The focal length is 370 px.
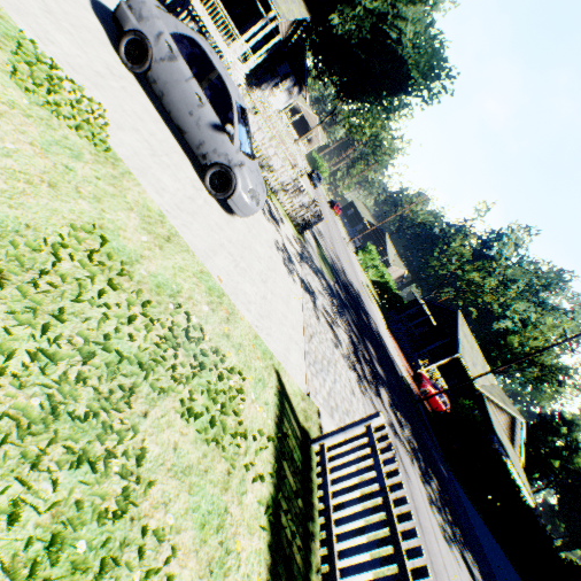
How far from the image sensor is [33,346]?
8.35ft

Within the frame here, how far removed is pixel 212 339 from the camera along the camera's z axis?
4971 millimetres

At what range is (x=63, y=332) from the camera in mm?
2747

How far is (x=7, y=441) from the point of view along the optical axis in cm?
202

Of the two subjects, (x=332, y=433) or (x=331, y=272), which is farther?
(x=331, y=272)

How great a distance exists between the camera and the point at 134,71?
746cm

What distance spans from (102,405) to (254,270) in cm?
565

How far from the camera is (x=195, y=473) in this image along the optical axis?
3368 millimetres

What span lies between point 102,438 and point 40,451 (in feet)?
1.50

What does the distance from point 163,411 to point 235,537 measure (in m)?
1.39

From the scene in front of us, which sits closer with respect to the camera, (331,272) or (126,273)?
(126,273)

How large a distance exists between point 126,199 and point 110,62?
13.0 ft

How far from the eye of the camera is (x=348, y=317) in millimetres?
17320

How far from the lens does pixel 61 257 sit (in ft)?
10.3

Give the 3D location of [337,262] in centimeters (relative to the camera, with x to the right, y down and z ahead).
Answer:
(316, -192, 2611)

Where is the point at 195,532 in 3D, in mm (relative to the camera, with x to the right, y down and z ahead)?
(-811, 2059, 3015)

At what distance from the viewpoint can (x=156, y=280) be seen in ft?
14.6

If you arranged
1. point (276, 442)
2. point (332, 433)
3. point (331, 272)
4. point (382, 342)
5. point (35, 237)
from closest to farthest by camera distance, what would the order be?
point (35, 237), point (276, 442), point (332, 433), point (331, 272), point (382, 342)

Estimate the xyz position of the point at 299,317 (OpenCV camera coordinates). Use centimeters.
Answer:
(19, 72, 959)

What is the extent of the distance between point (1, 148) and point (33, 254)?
117 cm

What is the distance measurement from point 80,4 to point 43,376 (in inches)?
319

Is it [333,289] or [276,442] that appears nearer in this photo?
[276,442]

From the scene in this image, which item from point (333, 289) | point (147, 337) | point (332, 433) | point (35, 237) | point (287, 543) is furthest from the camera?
point (333, 289)
